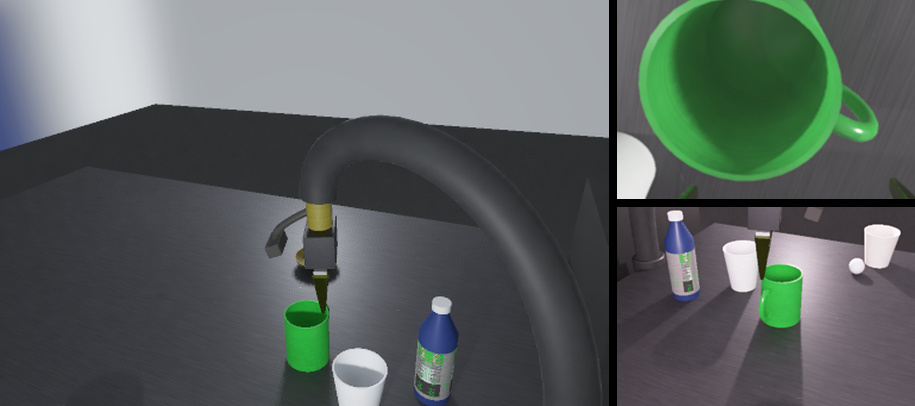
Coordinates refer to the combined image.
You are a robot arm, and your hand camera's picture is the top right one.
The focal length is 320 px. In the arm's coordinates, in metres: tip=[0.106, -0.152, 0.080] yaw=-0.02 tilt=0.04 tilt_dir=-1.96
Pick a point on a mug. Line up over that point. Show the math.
Mug: at (747, 83)
Spot straight below the gripper: (792, 163)
Error right in the picture ≈ -0.034 m
Error up in the picture ≈ 0.005 m
Picture right, in the arm's axes = (cos(yaw), sin(yaw)) = (cos(-0.02), sin(-0.02)) = (1.000, -0.020)
Picture up, in the arm's axes = (-sin(yaw), cos(yaw)) = (0.020, 1.000)
Move = error right * picture right + error up * picture up = -0.034 * (1.000, -0.020) + 0.005 * (0.020, 1.000) = (-0.034, 0.006) m
Goal = tip + move = (0.106, -0.152) + (-0.034, 0.006) = (0.072, -0.146) m
Length of the move = sqrt((-0.034)^2 + 0.006^2) = 0.035 m
Lined up before moving (within 0.02 m)? 0.035 >= 0.02, so no
